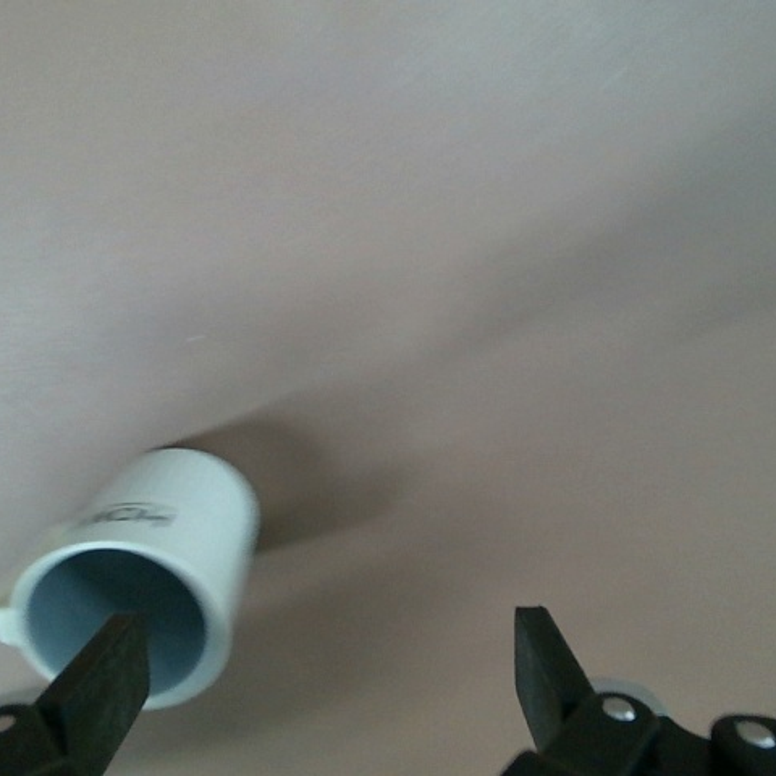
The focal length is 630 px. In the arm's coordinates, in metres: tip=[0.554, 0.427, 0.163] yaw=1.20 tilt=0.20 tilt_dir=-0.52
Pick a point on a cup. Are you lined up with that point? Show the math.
Cup: at (157, 548)
Where the gripper would land: (360, 407)
Gap right in the picture: about -0.064 m
Gap up in the picture: about -0.008 m
Picture right, in the arm's axes = (cos(yaw), sin(yaw)) = (cos(1.20), sin(1.20)) = (0.362, 0.932)
Picture up, in the arm's axes = (-sin(yaw), cos(yaw)) = (-0.932, 0.362)
Move = gap right * picture right + gap up * picture up = -0.064 * (0.362, 0.932) + (-0.008) * (-0.932, 0.362) = (-0.016, -0.063) m
New position = tip + move = (0.554, 0.427) + (-0.016, -0.063) = (0.538, 0.364) m
Length of the move = sqrt((-0.016)^2 + (-0.063)^2) = 0.065 m
Lined up (within 0.02 m)? 0.065 >= 0.02, so no
